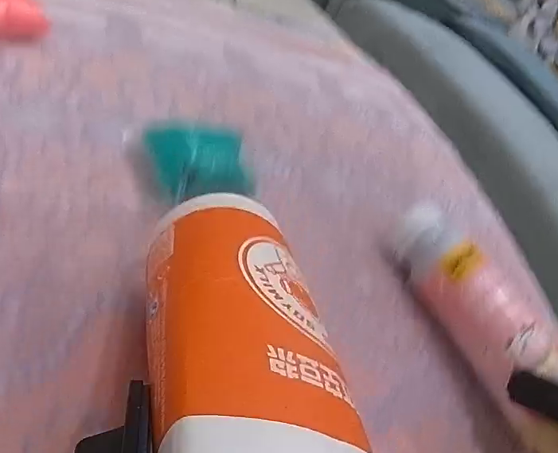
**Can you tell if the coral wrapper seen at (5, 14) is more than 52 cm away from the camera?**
no

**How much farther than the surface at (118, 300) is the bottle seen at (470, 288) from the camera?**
8.5 cm

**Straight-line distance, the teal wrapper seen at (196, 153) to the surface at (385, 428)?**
15.4 cm

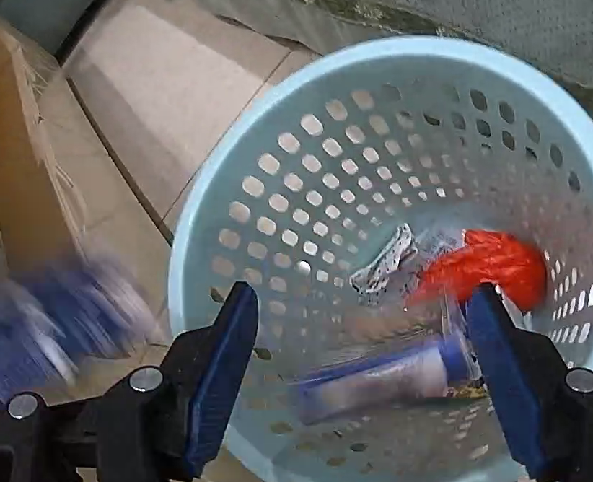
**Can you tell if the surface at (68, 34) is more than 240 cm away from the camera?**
no

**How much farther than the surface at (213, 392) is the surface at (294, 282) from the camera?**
28.9 cm

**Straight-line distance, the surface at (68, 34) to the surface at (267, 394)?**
131.7 cm

